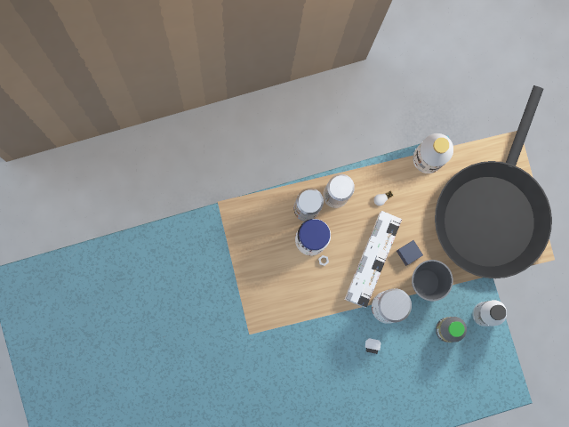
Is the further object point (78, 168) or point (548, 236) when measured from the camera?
point (78, 168)

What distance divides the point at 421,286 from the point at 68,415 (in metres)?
0.759

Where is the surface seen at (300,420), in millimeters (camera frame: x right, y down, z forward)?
(33, 417, 2428)

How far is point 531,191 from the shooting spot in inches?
97.37

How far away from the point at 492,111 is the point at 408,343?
1040 millimetres

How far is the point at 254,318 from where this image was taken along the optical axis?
2446 millimetres

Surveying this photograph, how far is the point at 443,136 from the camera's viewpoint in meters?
2.369

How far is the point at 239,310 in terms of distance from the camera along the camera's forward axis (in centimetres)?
244.7

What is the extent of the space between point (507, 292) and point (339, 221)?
92.0 cm

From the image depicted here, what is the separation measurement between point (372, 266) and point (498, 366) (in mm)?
330

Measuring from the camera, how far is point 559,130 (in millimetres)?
3284

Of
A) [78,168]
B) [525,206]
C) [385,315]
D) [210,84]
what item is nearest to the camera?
[385,315]

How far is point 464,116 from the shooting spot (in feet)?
10.757

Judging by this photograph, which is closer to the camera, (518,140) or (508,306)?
(518,140)

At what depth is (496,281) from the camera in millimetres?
3233

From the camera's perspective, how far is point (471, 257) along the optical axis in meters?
2.472

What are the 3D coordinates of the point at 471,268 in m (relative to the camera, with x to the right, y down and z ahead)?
(0.380, 0.111, 2.445)

